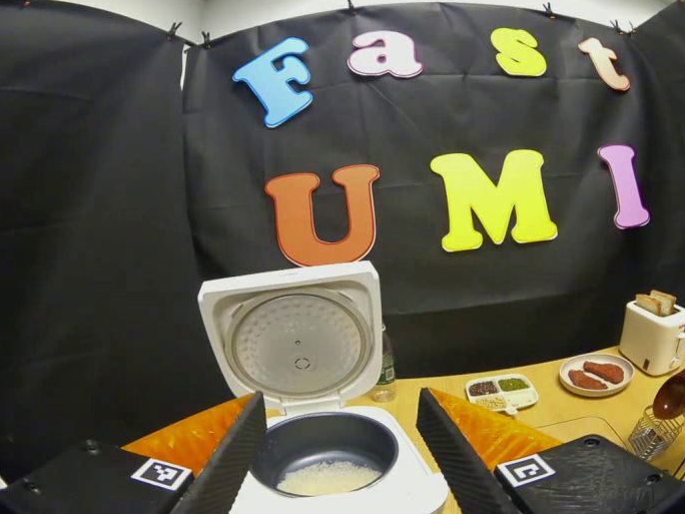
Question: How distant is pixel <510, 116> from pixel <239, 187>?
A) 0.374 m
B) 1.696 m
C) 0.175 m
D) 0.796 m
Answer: D

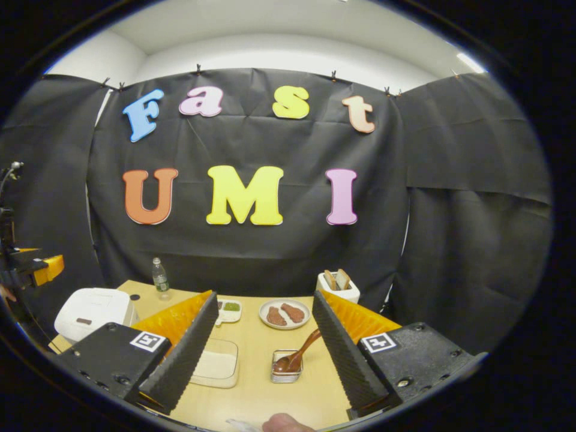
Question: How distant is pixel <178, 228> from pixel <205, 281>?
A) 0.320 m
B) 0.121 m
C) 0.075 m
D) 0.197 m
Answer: A

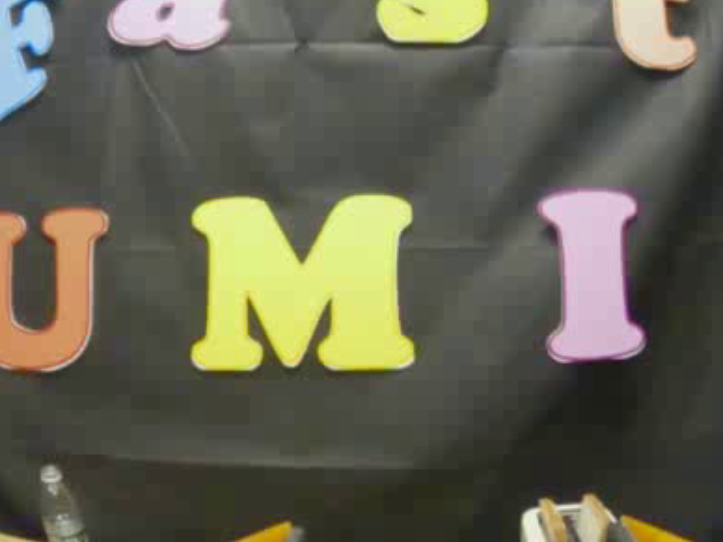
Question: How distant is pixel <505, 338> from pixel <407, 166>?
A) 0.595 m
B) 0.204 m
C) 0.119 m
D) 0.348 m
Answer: D

